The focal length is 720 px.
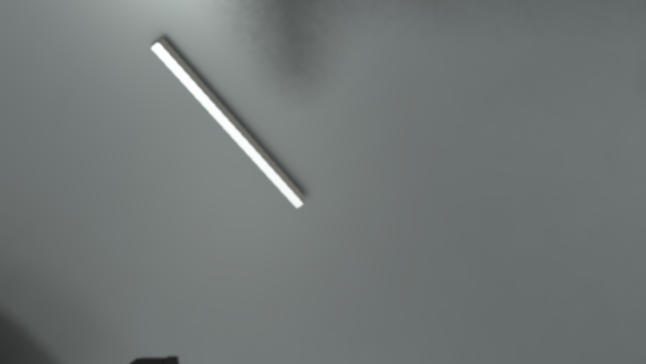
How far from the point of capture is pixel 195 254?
0.245 m

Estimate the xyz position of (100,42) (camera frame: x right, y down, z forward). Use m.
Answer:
(-0.063, -0.039, 0.204)

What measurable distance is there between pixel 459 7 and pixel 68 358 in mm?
190

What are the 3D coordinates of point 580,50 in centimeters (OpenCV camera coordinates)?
(7.4, -3.8, 20.2)

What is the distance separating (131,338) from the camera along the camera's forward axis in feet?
0.873

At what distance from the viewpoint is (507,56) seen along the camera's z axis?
204 millimetres

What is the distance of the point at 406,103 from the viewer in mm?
213

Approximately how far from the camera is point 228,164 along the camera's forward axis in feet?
0.739

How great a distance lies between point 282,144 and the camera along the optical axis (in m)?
0.221

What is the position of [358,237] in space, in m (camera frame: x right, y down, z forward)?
(0.012, 0.018, 0.240)

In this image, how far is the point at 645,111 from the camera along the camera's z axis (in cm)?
21.2

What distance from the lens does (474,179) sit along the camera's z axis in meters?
0.227

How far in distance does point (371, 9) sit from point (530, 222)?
91 mm

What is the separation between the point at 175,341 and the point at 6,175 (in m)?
0.084

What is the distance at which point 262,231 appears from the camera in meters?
0.239
